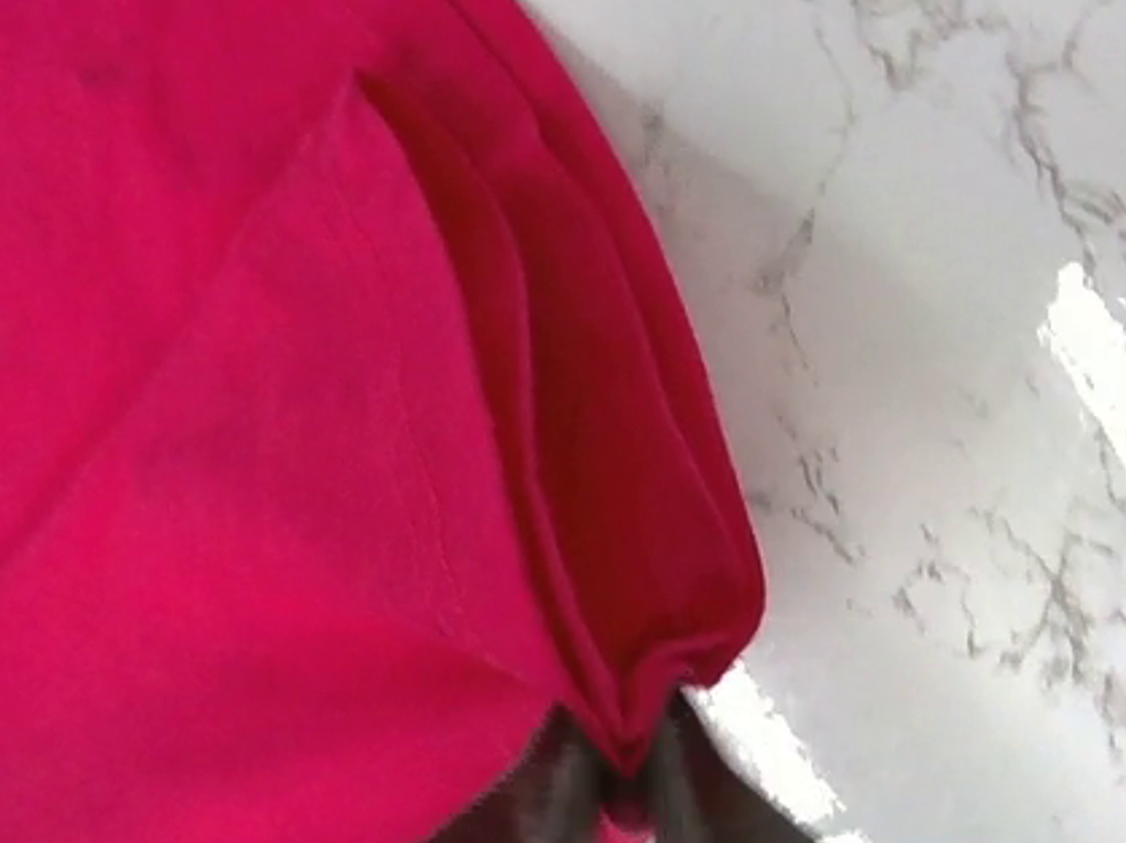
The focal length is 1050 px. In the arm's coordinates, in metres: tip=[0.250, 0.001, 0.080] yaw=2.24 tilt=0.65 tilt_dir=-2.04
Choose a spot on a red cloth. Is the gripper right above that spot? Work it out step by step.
Red cloth: at (251, 433)
Going straight down, the gripper lands at: (696, 611)
Gap right in the picture ≈ -0.099 m
Gap up in the picture ≈ 0.026 m
Picture right, in the arm's axes = (cos(yaw), sin(yaw)) = (cos(2.24), sin(2.24)) = (-0.620, 0.784)
Picture up, in the arm's axes = (-sin(yaw), cos(yaw)) = (-0.784, -0.620)
Move = gap right · picture right + gap up · picture up = -0.099 · (-0.620, 0.784) + 0.026 · (-0.784, -0.620) = (0.041, -0.094) m
Goal = tip + move = (0.250, 0.001) + (0.041, -0.094) = (0.291, -0.093) m
Distance to move = √(0.041² + (-0.094)²) = 0.103 m
Lined up (within 0.02 m)? 0.103 ≥ 0.02, so no
